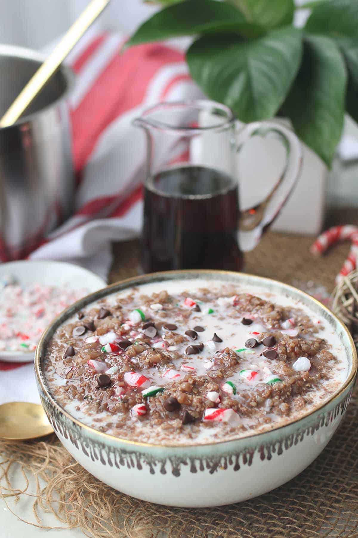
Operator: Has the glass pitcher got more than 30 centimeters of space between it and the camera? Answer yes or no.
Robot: Yes
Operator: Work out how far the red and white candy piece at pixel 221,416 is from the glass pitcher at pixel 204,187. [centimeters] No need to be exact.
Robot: roughly 20 centimeters
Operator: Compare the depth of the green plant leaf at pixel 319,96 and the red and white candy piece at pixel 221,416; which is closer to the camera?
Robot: It's the red and white candy piece.
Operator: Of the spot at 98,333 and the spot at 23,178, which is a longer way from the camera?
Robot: The spot at 23,178.
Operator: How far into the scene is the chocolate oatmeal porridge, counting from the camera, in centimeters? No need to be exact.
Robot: The chocolate oatmeal porridge sits about 47 centimeters away.
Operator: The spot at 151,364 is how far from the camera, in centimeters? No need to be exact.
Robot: It's roughly 47 centimeters from the lens.
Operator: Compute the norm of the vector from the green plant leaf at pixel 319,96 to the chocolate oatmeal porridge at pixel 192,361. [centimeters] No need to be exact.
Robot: The distance is about 22 centimeters.
